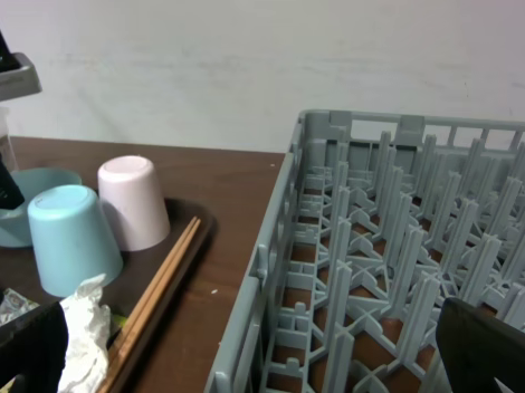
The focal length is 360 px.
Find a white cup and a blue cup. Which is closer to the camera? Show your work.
White cup: pixel (129, 185), depth: about 35.7 cm
Blue cup: pixel (76, 252), depth: about 31.5 cm
Compare the depths: 31.5 < 35.7
Answer: blue cup
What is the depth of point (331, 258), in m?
0.336
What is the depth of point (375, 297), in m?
0.323
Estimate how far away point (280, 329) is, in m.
0.278
